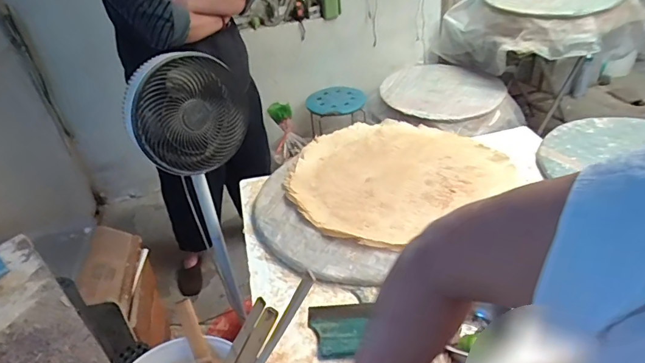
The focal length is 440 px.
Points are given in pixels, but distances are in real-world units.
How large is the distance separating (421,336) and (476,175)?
2.847 feet

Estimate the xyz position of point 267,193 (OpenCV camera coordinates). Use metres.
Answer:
(-0.154, 0.035, 1.243)

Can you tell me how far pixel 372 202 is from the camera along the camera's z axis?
1158mm

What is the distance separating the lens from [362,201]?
1174 millimetres

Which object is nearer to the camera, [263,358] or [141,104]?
[263,358]

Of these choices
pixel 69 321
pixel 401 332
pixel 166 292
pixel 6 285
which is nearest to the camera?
pixel 401 332

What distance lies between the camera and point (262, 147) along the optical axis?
1.870 meters

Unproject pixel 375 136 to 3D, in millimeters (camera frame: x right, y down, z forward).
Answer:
(174, -146, 1456)

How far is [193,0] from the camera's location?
152.5 centimetres

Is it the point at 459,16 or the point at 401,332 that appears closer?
the point at 401,332

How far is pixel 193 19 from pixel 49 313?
0.973 metres

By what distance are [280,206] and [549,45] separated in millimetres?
1494

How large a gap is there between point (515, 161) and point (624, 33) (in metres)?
1.264

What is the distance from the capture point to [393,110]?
220.3 cm

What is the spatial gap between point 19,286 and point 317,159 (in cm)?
82.7

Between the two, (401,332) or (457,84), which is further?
(457,84)

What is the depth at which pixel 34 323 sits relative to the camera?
0.809m

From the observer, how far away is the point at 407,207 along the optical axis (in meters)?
1.143

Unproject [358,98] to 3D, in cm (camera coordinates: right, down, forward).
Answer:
(18.2, -42.3, 228.2)

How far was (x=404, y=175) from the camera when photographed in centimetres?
125.0

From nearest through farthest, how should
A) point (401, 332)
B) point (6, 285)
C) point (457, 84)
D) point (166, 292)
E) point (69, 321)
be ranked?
1. point (401, 332)
2. point (6, 285)
3. point (69, 321)
4. point (166, 292)
5. point (457, 84)

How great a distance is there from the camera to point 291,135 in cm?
233.9

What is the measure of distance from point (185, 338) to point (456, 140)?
3.147 feet
